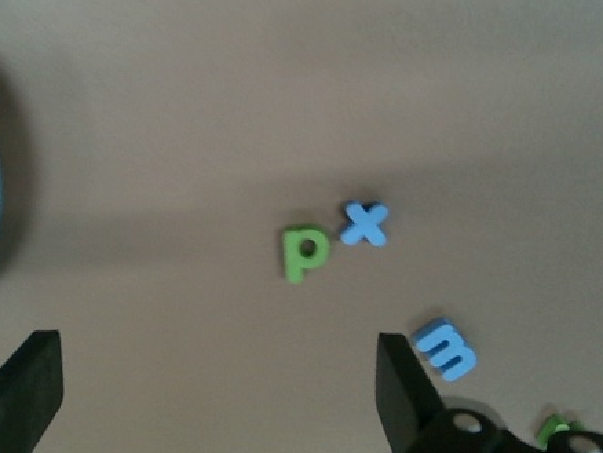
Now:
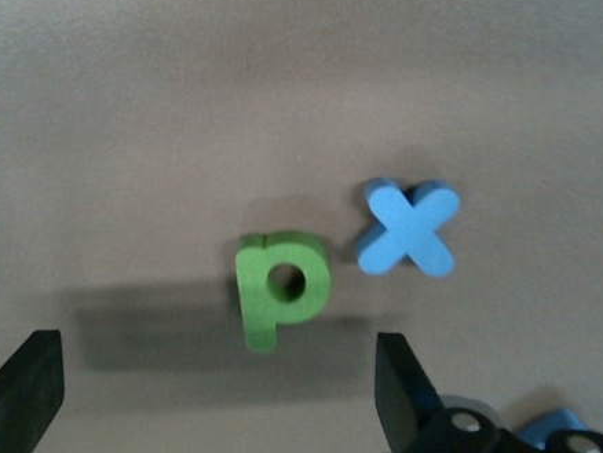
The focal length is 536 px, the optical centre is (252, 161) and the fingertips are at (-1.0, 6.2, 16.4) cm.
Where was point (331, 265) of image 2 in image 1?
[329, 240]
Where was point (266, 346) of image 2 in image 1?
[298, 279]
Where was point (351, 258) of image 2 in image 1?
[338, 237]
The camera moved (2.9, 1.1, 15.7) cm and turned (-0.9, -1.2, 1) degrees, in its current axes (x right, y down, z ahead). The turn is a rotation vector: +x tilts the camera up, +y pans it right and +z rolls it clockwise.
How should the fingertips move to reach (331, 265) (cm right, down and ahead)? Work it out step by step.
Same point in image 1: (329, 240)
Lens distortion: small
Without the rotation = (329, 240) rotated by (0.9, 1.2, -1) degrees = (342, 230)
Shift in y = 230 - 265 = -35 px
Pixels from centre = 230 - 161 = 69 px
Depth = (focal length · move down - pixels from centre · move ahead) / shift = (536 · 1.1 - 69 · 15.7) / (-35) = (589.6 - 1083.3) / (-35) = -493.7 / (-35) = 14.1 cm
Right of the camera = (x - centre x) · depth / focal length = (331 - 252) · 14.1 / 536 = 2.1 cm
Down from the camera = (y - centre y) · depth / focal length = (265 - 161) · 14.1 / 536 = 2.7 cm
From the fingertips = (right, down, depth) - fingertips = (2.1, 2.7, 14.1) - (-1.0, 6.2, 16.4) = (3.1, -3.5, -2.3) cm
If I closed now, would that point be between the fingertips? no
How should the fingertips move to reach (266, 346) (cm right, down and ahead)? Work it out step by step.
Same point in image 1: (298, 279)
Lens distortion: small
Without the rotation = (298, 279) rotated by (0.9, 1.2, -1) degrees = (311, 270)
Shift in y = 270 - 346 = -76 px
Pixels from centre = 270 - 161 = 109 px
Depth = (focal length · move down - pixels from centre · move ahead) / shift = (536 · 1.1 - 109 · 15.7) / (-76) = (589.6 - 1711.3) / (-76) = -1121.7 / (-76) = 14.8 cm
Right of the camera = (x - centre x) · depth / focal length = (266 - 252) · 14.8 / 536 = 0.4 cm
Down from the camera = (y - centre y) · depth / focal length = (346 - 161) · 14.8 / 536 = 5.1 cm
From the fingertips = (right, down, depth) - fingertips = (0.4, 5.1, 14.8) - (-1.0, 6.2, 16.4) = (1.4, -1.1, -1.6) cm
If I closed now, would that point be between the fingertips? maybe
